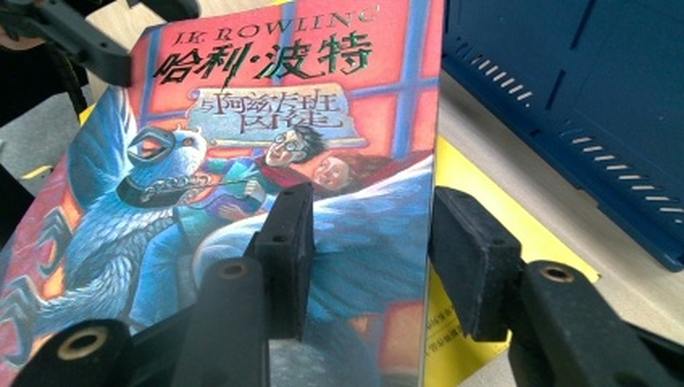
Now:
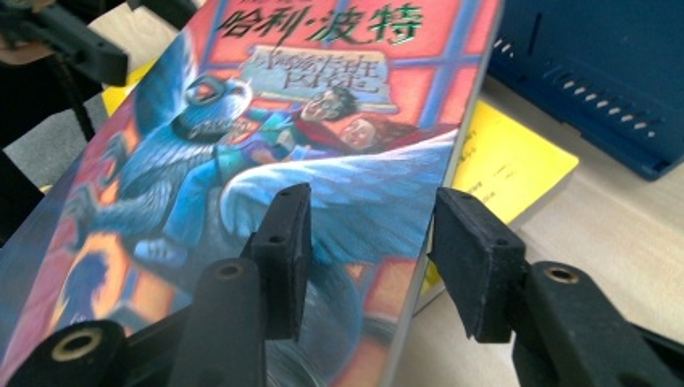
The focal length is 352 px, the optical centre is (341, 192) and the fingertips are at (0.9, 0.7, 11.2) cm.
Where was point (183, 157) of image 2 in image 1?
[138, 225]
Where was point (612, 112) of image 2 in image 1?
[637, 188]
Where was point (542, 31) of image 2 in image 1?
[564, 87]
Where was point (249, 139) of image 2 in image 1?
[212, 195]
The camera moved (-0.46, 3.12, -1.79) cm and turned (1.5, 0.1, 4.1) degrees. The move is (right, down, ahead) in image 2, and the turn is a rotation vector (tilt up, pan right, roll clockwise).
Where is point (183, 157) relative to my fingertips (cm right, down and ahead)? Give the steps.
Same point in image 1: (138, 225)
Lens distortion: small
With the camera's turn undone = (138, 225) rotated by (-1.5, -0.1, -4.1) degrees = (140, 249)
Parallax in y = 249 - 157 = 92 px
Pixels from centre = 249 - 192 = 57 px
Depth = (focal length * move down - pixels from centre * move ahead) / parallax = (352 * 3.12 - 57 * (-1.79)) / 92 = (1098.24 - (-102.03)) / 92 = 1200.27 / 92 = 13.0 cm
Right of the camera = (x - centre x) * depth / focal length = (183 - 341) * 13.0 / 352 = -5.8 cm
Down from the camera = (y - centre y) * depth / focal length = (157 - 192) * 13.0 / 352 = -1.3 cm
From the fingertips = (right, down, depth) - fingertips = (-5.8, -1.3, 13.0) - (0.9, 0.7, 11.2) = (-6.7, -2.0, 1.8) cm
Is that point where the fingertips would close? no
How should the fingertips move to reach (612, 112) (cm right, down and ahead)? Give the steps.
Same point in image 1: (637, 188)
Lens distortion: small
With the camera's turn undone = (637, 188) rotated by (-1.5, -0.1, -4.1) degrees = (635, 176)
Parallax in y = 176 - 112 = 64 px
Pixels from centre = 176 - 192 = -16 px
Depth = (focal length * move down - pixels from centre * move ahead) / parallax = (352 * 3.12 - (-16) * (-1.79)) / 64 = (1098.24 - 28.64) / 64 = 1069.6 / 64 = 16.7 cm
Right of the camera ≈ 13.0 cm
Down from the camera ≈ -3.9 cm
From the fingertips = (right, down, depth) - fingertips = (13.0, -3.9, 16.7) - (0.9, 0.7, 11.2) = (12.1, -4.6, 5.5) cm
Is that point where the fingertips would close? no
